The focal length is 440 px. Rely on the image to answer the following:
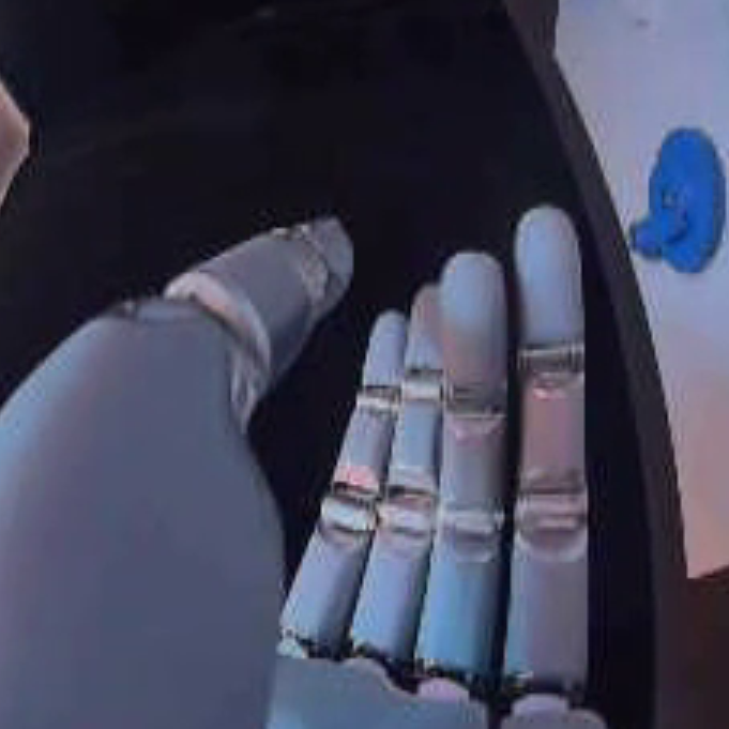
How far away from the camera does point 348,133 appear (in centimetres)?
83.6

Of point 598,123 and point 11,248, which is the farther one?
point 11,248

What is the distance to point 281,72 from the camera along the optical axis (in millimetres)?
954

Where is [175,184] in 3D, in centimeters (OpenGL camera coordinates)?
(-42.3, 34.3, -90.8)

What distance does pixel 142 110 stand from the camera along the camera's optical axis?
1.056 m

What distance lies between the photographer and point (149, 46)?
43.88 inches

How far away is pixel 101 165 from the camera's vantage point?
3.334 feet

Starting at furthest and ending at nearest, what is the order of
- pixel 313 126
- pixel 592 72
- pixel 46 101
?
pixel 46 101, pixel 313 126, pixel 592 72

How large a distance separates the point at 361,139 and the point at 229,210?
28.7 centimetres

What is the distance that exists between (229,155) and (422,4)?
0.552 metres

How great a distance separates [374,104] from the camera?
0.849 metres

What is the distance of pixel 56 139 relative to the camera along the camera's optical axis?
1.151 m

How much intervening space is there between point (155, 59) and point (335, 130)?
0.760 metres

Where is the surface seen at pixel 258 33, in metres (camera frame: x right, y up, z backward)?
(-0.251, 0.727, -1.039)

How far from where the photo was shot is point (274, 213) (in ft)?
2.643

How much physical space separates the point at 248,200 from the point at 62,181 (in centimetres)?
71.2

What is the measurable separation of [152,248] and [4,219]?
2.510ft

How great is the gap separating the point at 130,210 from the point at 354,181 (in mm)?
553

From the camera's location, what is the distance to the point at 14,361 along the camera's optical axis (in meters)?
0.836

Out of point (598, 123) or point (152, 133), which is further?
point (152, 133)

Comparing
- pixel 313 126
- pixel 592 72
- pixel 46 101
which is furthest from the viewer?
pixel 46 101

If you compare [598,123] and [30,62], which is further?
[30,62]

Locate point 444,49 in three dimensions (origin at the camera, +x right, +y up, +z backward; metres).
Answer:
(0.194, 0.535, -0.858)
